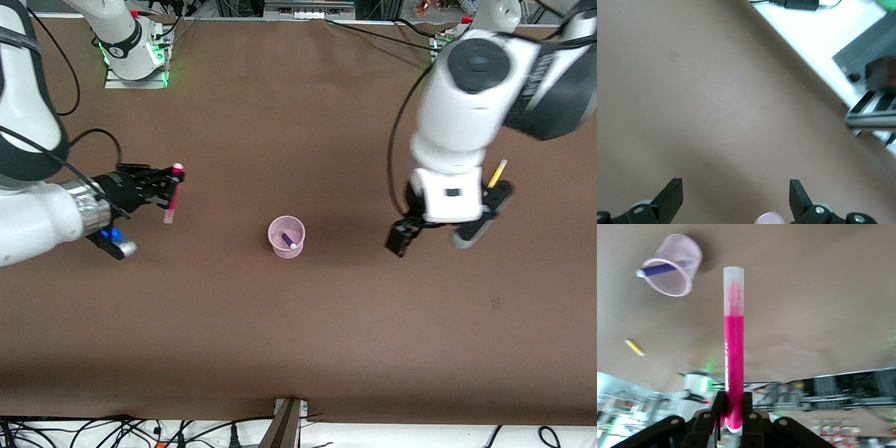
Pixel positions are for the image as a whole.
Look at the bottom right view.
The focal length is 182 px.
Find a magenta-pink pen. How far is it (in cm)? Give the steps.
Pixel: (732, 350)
Edge pixels: (731, 432), (734, 266)
Size in pixels = sqrt((734 - 731)^2 + (432 - 266)^2) = 166 px
Actual size ≈ 12.5 cm
Depth = focal length * actual size / size in pixels = 182 * 12.5 / 166 = 13.7 cm
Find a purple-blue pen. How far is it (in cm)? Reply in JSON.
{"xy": [660, 269], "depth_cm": 35.2}
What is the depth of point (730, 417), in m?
0.14
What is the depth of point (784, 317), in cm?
54.3
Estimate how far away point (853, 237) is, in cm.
33.8
